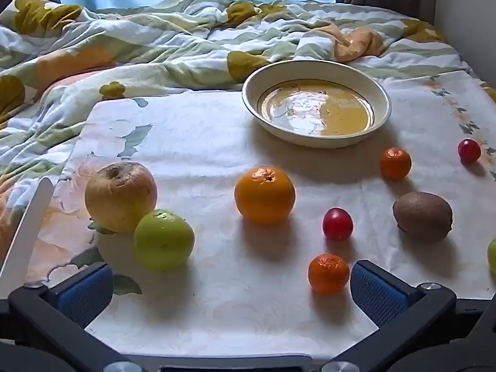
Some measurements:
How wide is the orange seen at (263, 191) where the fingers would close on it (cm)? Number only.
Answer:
5.6
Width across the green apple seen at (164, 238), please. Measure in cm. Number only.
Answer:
5.1
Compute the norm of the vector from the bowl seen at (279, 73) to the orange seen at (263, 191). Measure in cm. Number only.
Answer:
25.9
